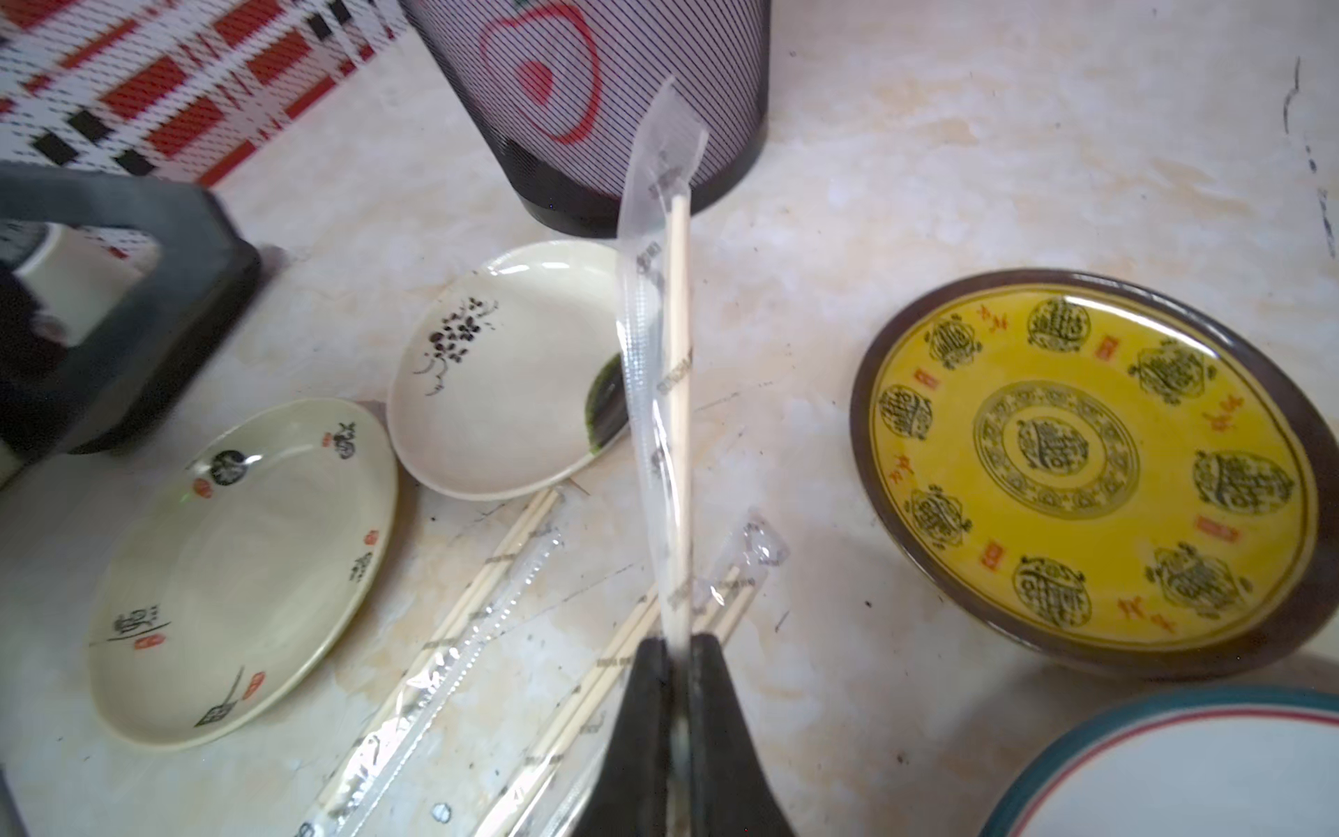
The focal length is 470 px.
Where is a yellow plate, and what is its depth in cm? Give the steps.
Pixel: (1099, 472)
Edge pixels: (1095, 276), (1095, 667)
Apparent span = 667 - 276 = 391 px
Physical span: about 15.2 cm
Depth = focal length * physical span / apparent span = 470 * 15.2 / 391 = 18.3 cm
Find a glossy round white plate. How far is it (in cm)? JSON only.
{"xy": [244, 565], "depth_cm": 23.4}
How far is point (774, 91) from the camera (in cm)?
35.5
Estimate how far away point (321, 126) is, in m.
0.473
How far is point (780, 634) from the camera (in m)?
0.181
